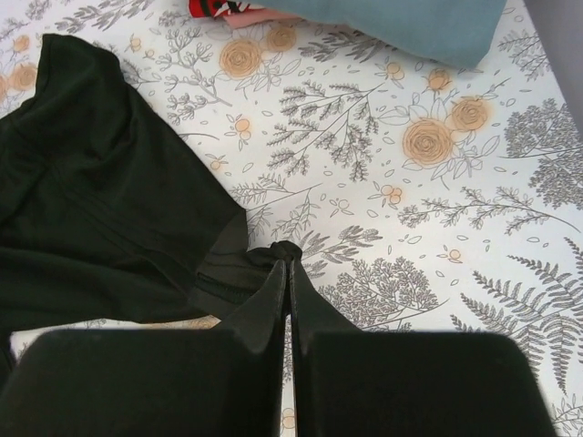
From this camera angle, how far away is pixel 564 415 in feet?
0.818

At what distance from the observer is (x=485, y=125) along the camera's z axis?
0.937 feet

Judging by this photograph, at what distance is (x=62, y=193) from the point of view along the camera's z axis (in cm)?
31.9

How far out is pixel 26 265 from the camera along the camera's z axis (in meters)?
0.305

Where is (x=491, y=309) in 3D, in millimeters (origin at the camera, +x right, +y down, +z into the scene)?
(149, 66, 266)

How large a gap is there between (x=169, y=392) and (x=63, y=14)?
0.455 m

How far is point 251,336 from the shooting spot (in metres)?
0.075

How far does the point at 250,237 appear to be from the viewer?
0.299 meters

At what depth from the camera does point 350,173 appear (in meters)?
0.295

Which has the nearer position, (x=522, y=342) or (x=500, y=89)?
(x=522, y=342)

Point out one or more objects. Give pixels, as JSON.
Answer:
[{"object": "black t-shirt", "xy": [284, 248]}]

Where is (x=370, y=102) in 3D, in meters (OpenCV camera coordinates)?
(0.066, -0.101, 0.301)

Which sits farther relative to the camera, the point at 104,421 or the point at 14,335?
the point at 14,335

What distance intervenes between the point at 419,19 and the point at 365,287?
201mm

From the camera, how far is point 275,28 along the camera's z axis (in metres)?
0.323

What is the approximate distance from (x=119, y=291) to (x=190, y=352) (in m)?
0.297

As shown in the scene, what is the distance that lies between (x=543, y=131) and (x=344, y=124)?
156 mm

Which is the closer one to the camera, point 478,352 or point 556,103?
point 478,352
